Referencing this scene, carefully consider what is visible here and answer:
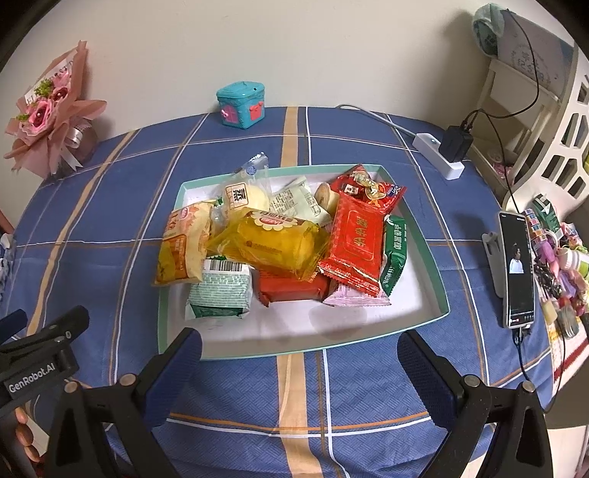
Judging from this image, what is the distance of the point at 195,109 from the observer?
1.595 ft

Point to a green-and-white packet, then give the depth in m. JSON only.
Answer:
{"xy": [220, 293], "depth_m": 0.208}

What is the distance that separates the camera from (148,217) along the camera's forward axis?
11.83 inches

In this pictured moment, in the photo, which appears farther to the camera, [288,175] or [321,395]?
[288,175]

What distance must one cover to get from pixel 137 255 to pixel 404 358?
313mm

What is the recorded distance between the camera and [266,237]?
0.20 metres

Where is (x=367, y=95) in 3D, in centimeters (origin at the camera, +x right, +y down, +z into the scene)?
(17.3, -35.0, 47.4)

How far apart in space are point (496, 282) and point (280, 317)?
0.996 feet

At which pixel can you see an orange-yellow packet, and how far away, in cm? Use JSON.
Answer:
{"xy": [181, 243], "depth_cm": 19.4}

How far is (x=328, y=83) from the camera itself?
45.6 centimetres

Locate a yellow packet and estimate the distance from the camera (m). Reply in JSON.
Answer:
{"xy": [274, 248], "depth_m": 0.198}

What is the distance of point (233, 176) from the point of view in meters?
0.27

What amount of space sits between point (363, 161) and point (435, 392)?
1.199 feet

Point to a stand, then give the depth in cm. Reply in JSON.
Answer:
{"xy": [493, 266], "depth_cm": 25.5}

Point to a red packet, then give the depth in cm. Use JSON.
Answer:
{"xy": [354, 248], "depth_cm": 21.0}

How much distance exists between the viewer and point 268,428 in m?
0.16

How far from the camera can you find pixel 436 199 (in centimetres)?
32.9

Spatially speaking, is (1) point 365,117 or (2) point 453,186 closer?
(2) point 453,186

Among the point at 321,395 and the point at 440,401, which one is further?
the point at 321,395

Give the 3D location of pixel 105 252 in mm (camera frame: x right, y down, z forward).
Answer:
(-279, 12, 265)

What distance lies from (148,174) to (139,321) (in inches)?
10.66

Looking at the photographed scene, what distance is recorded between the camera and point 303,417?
16.5cm
